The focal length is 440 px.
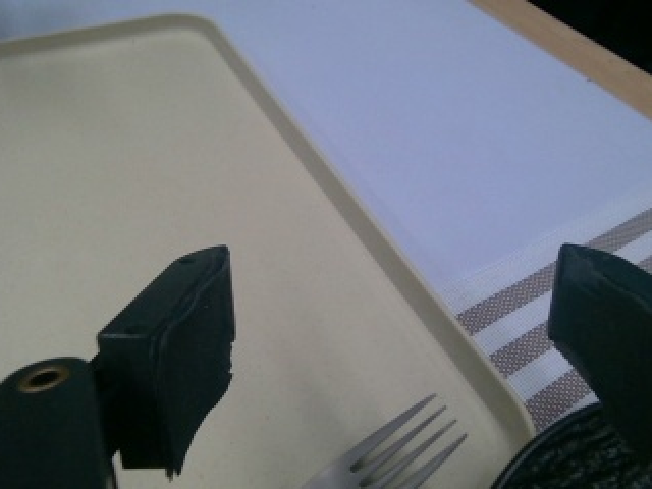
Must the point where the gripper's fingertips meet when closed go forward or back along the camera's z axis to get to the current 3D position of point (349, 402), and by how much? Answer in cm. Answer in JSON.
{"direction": "forward", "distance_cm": 6.1}

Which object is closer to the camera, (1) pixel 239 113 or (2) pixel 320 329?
(2) pixel 320 329

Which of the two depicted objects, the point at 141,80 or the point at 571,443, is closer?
the point at 571,443

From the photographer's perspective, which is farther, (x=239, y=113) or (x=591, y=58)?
(x=591, y=58)

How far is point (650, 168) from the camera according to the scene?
0.885 feet

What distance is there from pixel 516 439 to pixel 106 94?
0.30 meters

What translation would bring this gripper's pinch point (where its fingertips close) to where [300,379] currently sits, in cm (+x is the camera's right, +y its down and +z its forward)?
(-2.5, 4.8, 6.7)

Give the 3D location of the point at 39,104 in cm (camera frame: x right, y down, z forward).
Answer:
(-17.3, -8.5, 27.8)

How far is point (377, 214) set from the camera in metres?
0.24

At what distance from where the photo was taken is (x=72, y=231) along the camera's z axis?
21.9cm

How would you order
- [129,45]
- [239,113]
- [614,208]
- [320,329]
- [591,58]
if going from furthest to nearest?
[591,58] → [129,45] → [239,113] → [614,208] → [320,329]

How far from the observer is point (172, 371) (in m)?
0.07

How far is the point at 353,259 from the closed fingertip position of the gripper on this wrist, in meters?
0.10

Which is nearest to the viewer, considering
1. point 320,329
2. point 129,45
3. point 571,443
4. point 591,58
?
point 571,443

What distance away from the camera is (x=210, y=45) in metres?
0.33

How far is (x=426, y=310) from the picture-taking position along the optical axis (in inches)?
7.67

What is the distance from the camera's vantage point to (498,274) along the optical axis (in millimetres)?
215

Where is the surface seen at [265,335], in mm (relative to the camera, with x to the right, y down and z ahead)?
(-25, 38, 190)

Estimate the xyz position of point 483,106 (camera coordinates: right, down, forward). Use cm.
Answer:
(11.0, -9.6, 30.2)

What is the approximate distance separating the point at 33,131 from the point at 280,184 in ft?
0.48

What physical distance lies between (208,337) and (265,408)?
0.330ft

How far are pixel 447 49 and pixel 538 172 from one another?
14.5 cm

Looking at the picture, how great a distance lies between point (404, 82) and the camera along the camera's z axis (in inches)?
12.49

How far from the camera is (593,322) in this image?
0.260 feet

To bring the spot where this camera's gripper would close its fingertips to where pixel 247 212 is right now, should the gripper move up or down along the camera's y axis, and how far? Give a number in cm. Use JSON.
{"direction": "up", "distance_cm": 2.3}

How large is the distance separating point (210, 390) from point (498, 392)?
0.417ft
